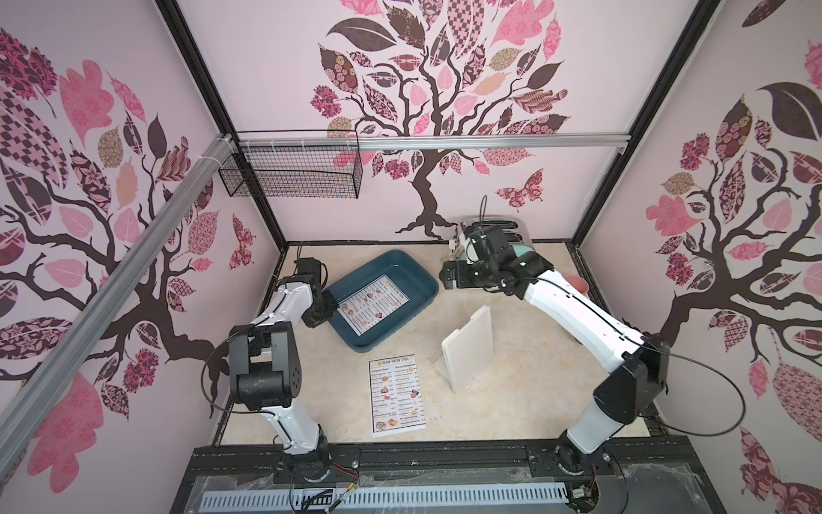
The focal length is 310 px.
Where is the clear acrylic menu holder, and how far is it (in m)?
(467, 351), 0.766 m
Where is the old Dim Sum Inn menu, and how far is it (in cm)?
(395, 391), 87.1 cm
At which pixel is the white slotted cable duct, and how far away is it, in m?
(559, 491), 0.719 m
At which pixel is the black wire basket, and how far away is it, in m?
(289, 164), 0.967 m
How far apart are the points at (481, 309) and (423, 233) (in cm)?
53.3
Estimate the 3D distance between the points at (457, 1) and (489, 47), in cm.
12.5
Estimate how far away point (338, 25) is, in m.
0.732
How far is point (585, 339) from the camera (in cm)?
49.4
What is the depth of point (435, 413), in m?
0.837
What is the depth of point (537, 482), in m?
0.726
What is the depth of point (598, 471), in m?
0.729
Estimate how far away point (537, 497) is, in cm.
71.1
